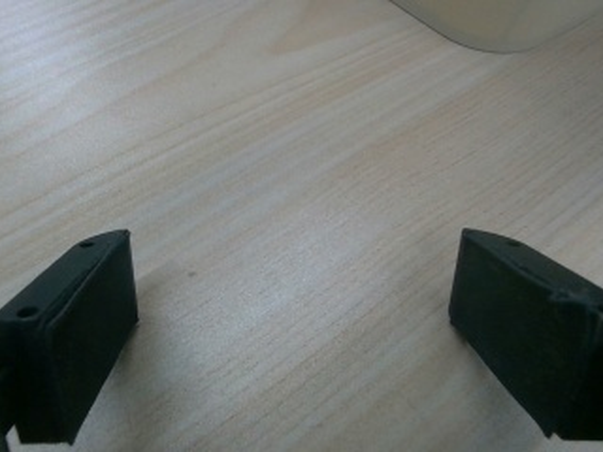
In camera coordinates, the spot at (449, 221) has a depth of 15.3 centimetres.
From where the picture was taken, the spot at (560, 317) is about 7.4 centimetres away.
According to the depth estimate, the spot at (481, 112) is 18.1 centimetres from the camera.
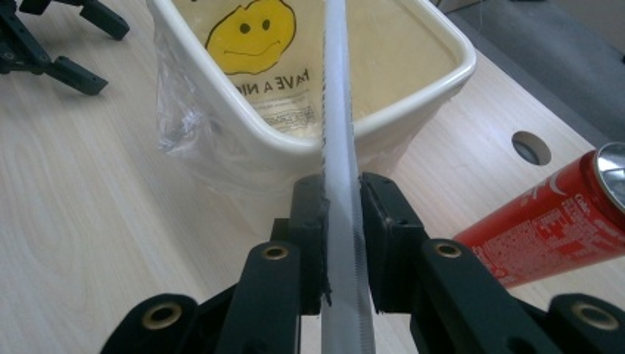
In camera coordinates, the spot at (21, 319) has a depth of 21.0 centimetres.
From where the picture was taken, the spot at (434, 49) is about 21.3 centimetres away.
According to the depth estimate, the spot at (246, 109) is 14.1 centimetres from the camera.
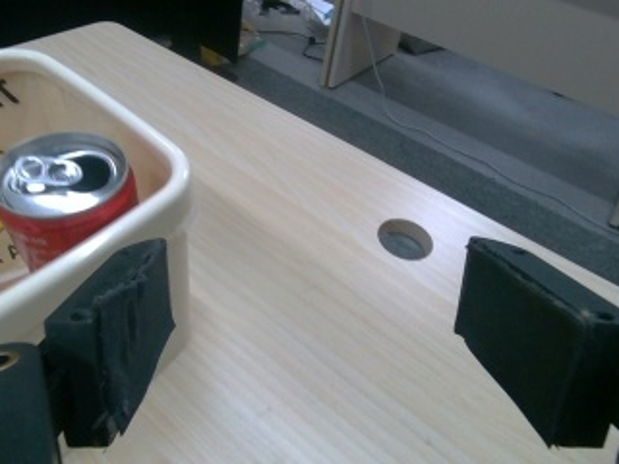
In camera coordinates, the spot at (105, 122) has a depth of 21.6 centimetres.
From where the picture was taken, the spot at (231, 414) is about 26.0 centimetres away.
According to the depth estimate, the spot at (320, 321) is 31.4 centimetres from the camera.
